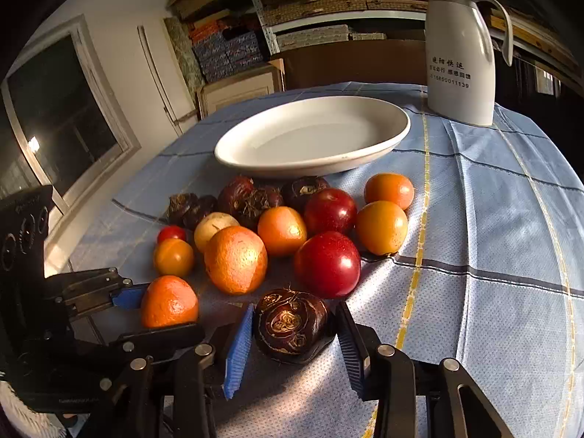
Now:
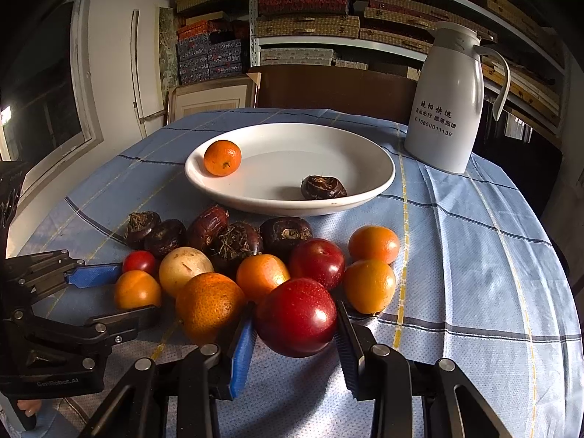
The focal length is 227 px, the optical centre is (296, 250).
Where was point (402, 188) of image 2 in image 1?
[424, 142]
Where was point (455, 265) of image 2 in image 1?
[480, 210]
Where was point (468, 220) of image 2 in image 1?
[495, 167]
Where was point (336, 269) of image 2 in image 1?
[345, 212]
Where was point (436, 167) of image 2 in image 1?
[461, 121]
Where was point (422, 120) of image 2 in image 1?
[437, 76]
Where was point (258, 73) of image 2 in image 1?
[280, 60]
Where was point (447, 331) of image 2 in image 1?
[471, 275]
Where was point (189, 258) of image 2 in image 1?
[217, 220]
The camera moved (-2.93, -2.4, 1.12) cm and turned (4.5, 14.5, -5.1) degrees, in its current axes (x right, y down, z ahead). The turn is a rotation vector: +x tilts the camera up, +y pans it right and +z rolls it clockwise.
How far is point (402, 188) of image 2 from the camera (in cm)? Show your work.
Match in image 1: (424, 142)
Lens distortion: too large to triangulate
Depth ≈ 27.0 cm
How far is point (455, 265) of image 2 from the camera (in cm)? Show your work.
Match in image 1: (480, 210)
Lens distortion: too large to triangulate
Depth ≈ 17.9 cm
